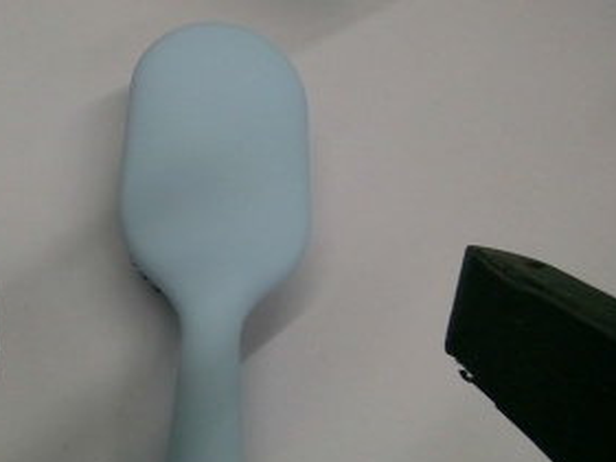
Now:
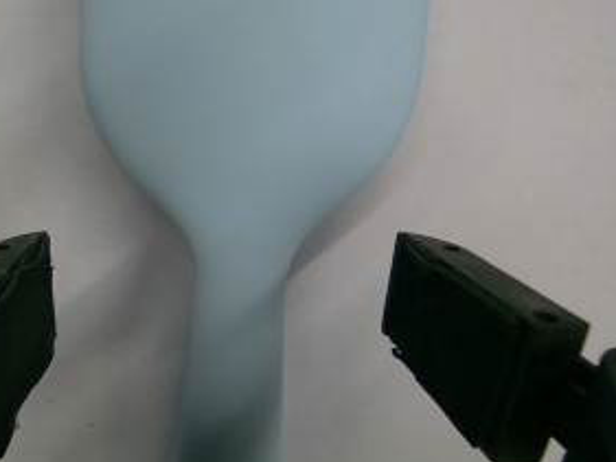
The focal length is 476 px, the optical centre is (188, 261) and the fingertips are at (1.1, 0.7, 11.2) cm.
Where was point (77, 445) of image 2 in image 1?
out of view
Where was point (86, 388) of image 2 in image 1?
[94, 440]
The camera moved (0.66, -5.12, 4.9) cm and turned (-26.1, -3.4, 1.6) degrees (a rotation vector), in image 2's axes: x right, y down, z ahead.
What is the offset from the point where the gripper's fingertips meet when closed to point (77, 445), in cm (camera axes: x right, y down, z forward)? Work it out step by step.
Match in image 1: out of view, so can't triangulate
Depth by eye ≈ 13.0 cm
Right of the camera = (x − centre x) × depth / focal length = (77 − 188) × 13.0 / 476 = -3.0 cm
Down from the camera = (y − centre y) × depth / focal length = (445 − 261) × 13.0 / 476 = 5.0 cm
Offset = (right, down, depth) − fingertips = (-3.0, 5.0, 13.0) − (1.1, 0.7, 11.2) = (-4.1, 4.3, 1.8) cm
Between the fingers? no
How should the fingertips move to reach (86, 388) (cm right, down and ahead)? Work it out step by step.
Match in image 1: (94, 440)
Lens distortion: small
Corrected for the turn = (94, 440) rotated by (26.1, 3.4, -1.6) degrees = (130, 217)
Parallax in y = 217 − 388 = -171 px
Pixels from centre = 217 − 261 = -44 px
Depth = (focal length × move down − pixels from centre × move ahead) / parallax = (476 × (-5.12) − (-44) × 4.9) / (-171) = (-2437.12 − (-215.6)) / (-171) = -2221.52 / (-171) = 13.0 cm
Right of the camera = (x − centre x) × depth / focal length = (86 − 188) × 13.0 / 476 = -2.8 cm
Down from the camera = (y − centre y) × depth / focal length = (388 − 261) × 13.0 / 476 = 3.5 cm
Offset = (right, down, depth) − fingertips = (-2.8, 3.5, 13.0) − (1.1, 0.7, 11.2) = (-3.9, 2.8, 1.8) cm
Between the fingers? no
